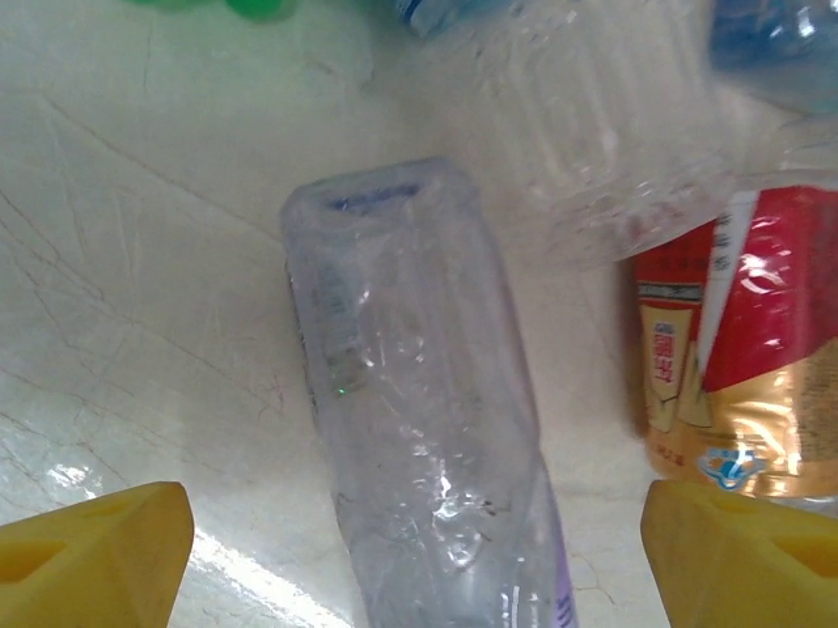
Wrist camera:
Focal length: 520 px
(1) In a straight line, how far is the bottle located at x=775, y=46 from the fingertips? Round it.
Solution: 19 cm.
